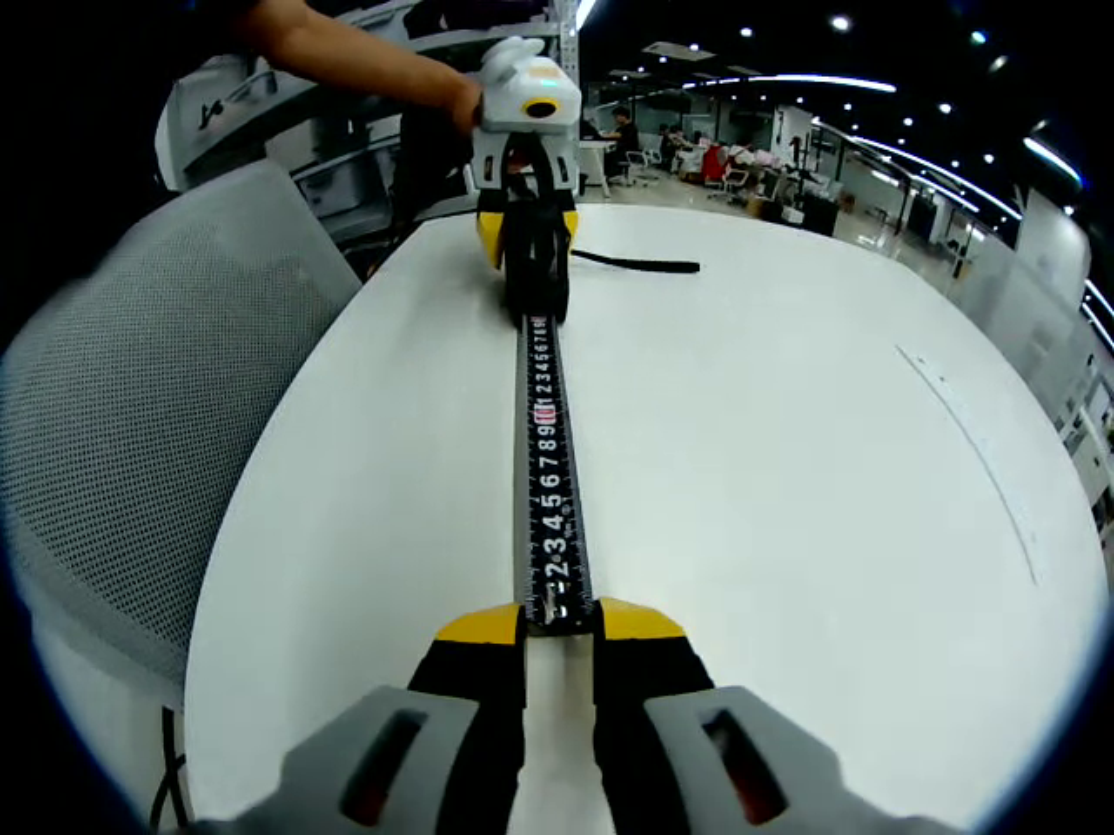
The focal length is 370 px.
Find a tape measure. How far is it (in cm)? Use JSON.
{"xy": [559, 601], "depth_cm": 11.9}
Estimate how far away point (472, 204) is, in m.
0.902
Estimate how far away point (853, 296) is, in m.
0.349
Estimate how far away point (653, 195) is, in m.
3.697
